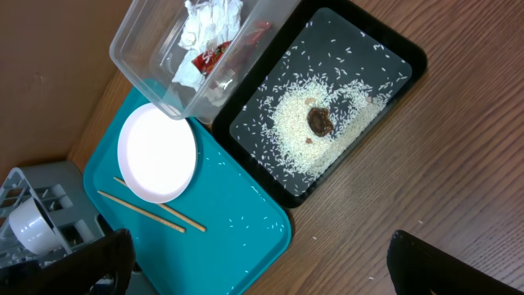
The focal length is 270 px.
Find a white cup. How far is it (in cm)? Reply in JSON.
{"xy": [33, 225], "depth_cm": 48.2}
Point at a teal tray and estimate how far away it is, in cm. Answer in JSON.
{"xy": [246, 221], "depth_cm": 44.9}
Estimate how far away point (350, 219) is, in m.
0.389
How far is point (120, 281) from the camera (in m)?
0.087
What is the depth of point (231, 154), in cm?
45.4
